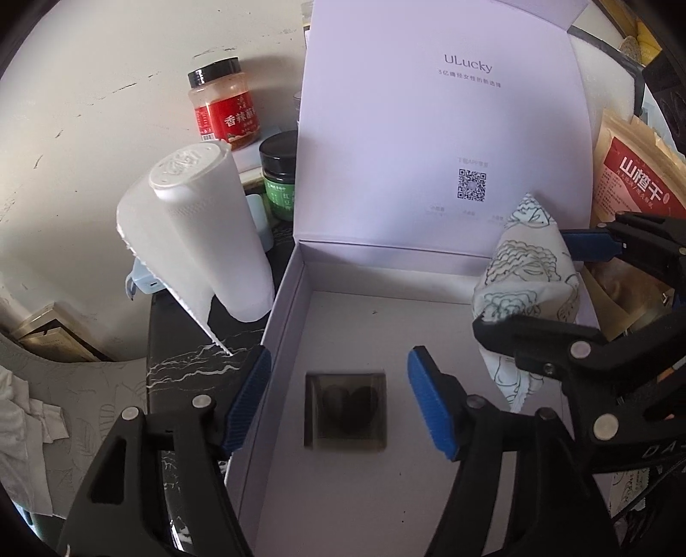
Question: Find the red-labelled jar. Give the pixel, then the depth in m.
Answer: (224, 105), 0.217 metres

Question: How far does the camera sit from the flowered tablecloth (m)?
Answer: No flowered tablecloth in this image

